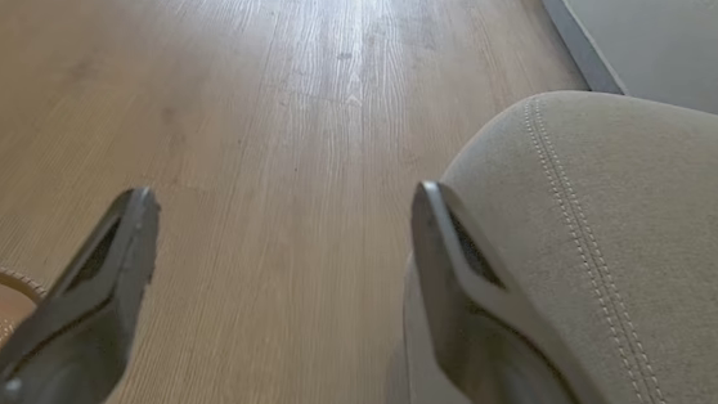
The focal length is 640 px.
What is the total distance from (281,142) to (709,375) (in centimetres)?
70.2

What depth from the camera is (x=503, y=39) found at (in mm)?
1452

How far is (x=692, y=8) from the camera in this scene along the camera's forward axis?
0.995 meters

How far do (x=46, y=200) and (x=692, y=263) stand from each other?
65.9cm

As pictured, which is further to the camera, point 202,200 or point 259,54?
point 259,54

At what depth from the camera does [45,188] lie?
0.750 meters

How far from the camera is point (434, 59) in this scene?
128.1 cm

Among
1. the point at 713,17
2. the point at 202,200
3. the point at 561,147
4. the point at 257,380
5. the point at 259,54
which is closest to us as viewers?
the point at 561,147

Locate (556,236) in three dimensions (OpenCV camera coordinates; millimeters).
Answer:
(118, 19, 414)

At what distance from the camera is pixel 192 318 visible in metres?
0.681

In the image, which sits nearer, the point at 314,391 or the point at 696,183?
the point at 696,183

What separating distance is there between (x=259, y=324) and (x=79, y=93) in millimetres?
469

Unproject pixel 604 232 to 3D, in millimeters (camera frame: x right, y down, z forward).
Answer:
(140, 16, 398)

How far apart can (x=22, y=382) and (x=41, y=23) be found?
3.641 feet

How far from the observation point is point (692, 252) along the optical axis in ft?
1.249

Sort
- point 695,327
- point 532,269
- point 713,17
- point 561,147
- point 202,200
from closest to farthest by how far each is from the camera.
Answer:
point 695,327
point 532,269
point 561,147
point 202,200
point 713,17

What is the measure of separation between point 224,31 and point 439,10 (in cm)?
56.8

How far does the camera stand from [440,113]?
1.129 m

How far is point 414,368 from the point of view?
0.544m

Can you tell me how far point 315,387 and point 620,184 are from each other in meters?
0.371

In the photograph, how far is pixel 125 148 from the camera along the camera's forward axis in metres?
0.839

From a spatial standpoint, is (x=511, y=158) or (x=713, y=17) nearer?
(x=511, y=158)

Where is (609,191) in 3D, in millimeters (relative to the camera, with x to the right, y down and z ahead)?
(153, -9, 423)
